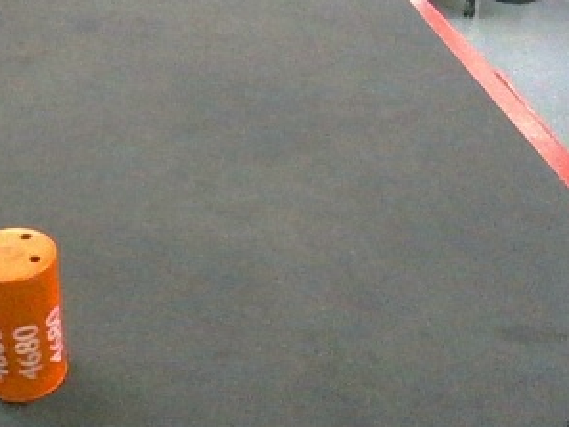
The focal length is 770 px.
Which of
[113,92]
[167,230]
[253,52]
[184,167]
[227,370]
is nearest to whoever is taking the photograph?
[227,370]

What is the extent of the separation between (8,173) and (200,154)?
6.35 inches

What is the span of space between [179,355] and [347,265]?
5.86 inches

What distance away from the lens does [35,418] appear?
1.223 ft

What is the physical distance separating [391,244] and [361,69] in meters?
0.373

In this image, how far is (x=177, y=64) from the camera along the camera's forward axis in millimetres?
849

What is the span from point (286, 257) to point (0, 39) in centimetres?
53.8

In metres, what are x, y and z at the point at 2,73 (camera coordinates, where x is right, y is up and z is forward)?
(-0.298, 0.149, 0.784)

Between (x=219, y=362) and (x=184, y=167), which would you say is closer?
(x=219, y=362)

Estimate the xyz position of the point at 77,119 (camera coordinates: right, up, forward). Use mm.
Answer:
(-192, 87, 696)

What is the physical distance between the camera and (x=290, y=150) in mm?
681

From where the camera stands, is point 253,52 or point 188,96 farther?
point 253,52

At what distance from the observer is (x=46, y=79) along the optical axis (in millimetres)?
778

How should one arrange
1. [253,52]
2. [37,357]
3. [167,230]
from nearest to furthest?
[37,357] < [167,230] < [253,52]

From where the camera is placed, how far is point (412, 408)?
41.4 cm

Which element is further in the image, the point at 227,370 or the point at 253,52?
the point at 253,52

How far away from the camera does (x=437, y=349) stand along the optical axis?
1.504ft

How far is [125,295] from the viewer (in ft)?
1.531

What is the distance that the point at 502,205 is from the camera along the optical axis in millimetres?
625

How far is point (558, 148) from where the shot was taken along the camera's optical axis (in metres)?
0.727

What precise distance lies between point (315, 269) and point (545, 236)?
0.600ft

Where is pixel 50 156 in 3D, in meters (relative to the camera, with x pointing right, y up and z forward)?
(-0.196, 0.048, 0.626)

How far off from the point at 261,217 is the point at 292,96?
0.842 ft
